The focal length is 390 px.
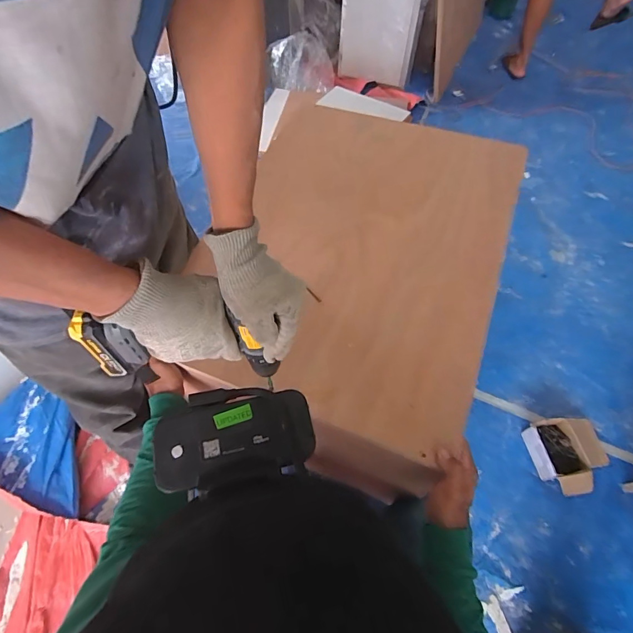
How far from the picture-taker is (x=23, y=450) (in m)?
0.97

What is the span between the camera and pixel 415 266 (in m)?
0.76

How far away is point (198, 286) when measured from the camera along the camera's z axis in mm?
413

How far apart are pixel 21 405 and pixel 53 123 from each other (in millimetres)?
1056

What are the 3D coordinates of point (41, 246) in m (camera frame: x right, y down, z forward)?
(-0.217, -0.055, 0.307)

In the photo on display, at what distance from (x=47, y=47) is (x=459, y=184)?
832 mm

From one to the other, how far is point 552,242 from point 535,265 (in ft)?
0.46

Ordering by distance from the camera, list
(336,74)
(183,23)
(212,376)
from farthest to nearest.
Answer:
(336,74) → (212,376) → (183,23)

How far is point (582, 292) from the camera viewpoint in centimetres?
130.0

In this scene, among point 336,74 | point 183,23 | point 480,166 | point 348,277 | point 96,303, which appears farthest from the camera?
point 336,74

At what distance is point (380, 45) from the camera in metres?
1.77

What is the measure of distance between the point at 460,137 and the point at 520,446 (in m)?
0.79

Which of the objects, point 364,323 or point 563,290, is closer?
point 364,323

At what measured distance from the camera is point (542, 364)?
113.6 centimetres

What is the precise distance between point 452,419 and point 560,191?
1308 mm

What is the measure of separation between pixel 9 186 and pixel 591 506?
121.2 centimetres

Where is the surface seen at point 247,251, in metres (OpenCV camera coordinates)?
(-0.071, -0.067, 0.402)

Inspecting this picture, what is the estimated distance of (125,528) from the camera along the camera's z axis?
52.3cm

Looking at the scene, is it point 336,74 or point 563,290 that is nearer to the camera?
point 563,290

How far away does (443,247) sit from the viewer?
30.60 inches

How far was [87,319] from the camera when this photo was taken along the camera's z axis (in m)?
0.41

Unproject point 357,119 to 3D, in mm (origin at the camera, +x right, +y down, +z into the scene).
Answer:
(106, -507, 1000)

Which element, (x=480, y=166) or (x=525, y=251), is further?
(x=525, y=251)
